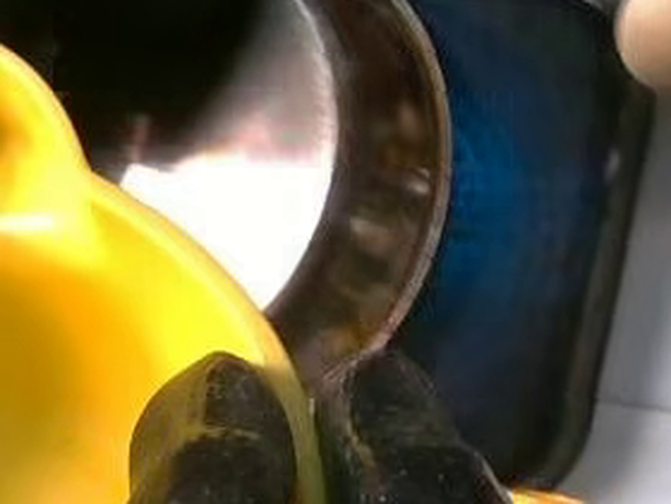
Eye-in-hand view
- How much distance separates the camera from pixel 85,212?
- Approximately 128mm.
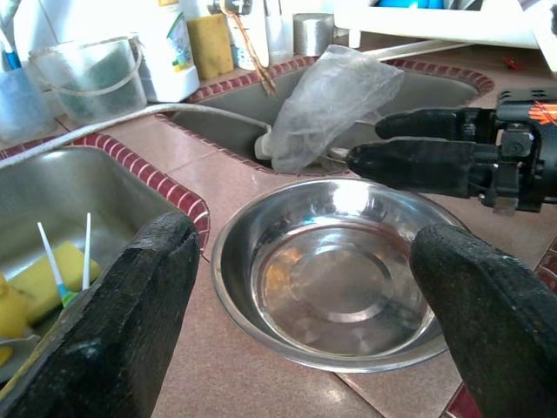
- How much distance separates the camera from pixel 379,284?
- Approximately 208mm.
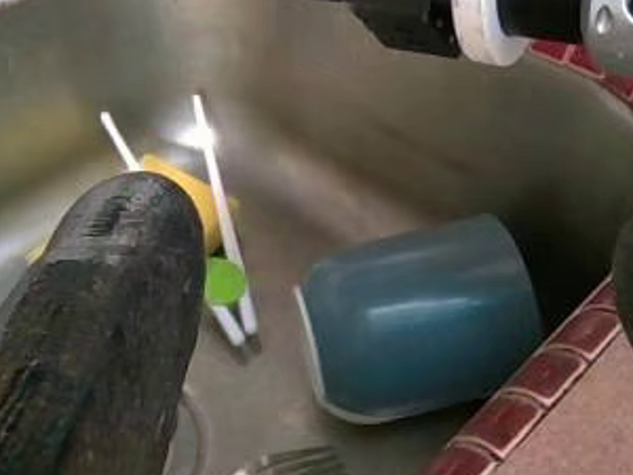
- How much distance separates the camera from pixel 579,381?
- Approximately 215mm.
